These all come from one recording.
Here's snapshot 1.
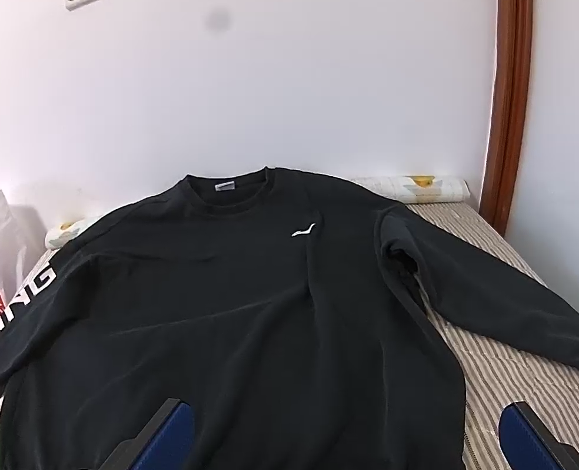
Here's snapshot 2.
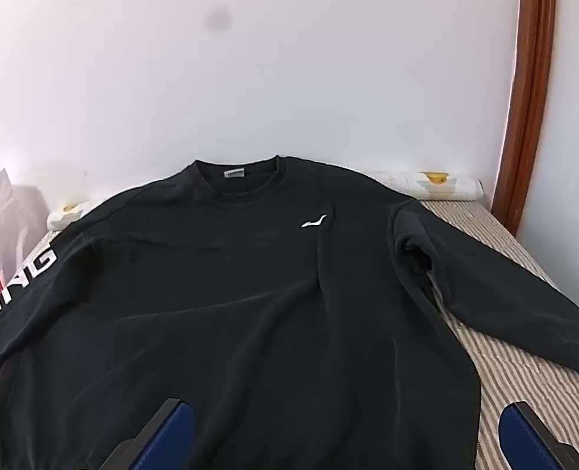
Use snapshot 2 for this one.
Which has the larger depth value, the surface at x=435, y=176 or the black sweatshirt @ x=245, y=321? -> It would be the surface at x=435, y=176.
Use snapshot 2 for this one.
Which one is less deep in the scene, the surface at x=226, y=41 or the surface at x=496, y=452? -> Should be the surface at x=496, y=452.
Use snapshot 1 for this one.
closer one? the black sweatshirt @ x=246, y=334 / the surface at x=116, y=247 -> The black sweatshirt @ x=246, y=334 is nearer.
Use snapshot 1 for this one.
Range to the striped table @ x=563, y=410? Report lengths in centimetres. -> Around 22.6 centimeters.
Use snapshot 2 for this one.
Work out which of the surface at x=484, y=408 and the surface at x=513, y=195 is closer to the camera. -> I'd say the surface at x=484, y=408.
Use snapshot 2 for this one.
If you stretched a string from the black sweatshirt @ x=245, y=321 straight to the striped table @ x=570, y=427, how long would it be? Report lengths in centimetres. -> Close to 33.1 centimeters.
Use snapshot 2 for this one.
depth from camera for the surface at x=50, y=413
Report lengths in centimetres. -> I'd say 27.3 centimeters.
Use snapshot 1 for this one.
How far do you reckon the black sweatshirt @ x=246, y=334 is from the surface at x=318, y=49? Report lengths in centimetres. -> 53.4 centimeters or so.
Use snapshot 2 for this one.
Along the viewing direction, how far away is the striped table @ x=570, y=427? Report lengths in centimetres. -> 20.4 centimeters from the camera.
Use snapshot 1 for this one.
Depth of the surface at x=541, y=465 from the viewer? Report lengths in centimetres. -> About 6.0 centimeters from the camera.
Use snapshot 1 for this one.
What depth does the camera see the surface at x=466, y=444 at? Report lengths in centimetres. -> Its depth is about 22.7 centimeters.
